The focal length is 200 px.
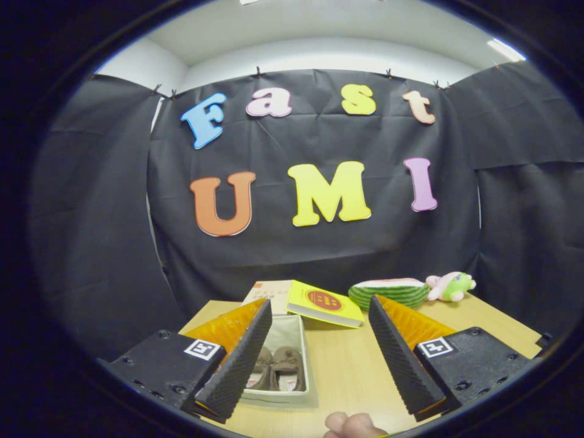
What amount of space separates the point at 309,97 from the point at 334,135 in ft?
1.091

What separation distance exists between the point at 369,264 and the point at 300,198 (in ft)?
1.585

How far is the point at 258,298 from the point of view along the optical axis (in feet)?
2.043

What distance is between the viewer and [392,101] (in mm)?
866

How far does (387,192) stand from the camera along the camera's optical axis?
0.861 metres

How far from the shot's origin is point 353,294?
65.5 cm

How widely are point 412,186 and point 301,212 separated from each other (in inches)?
23.00

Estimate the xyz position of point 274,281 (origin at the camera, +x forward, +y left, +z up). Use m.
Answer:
(0.781, 0.081, -0.300)

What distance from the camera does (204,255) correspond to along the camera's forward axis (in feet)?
2.947

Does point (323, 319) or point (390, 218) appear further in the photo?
point (390, 218)

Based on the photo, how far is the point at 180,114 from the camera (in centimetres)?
94.4

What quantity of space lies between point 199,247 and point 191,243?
0.053 metres

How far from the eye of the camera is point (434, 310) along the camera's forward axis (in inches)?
20.19

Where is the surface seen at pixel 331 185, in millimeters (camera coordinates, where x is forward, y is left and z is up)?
(883, -182, 177)

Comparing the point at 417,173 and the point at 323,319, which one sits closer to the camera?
the point at 323,319

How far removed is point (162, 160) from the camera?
91.6 cm
